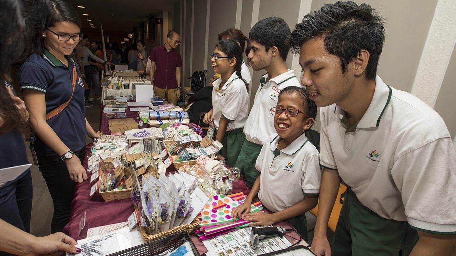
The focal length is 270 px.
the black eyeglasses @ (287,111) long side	5.8 inches
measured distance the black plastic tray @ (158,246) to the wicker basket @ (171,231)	2.2 inches
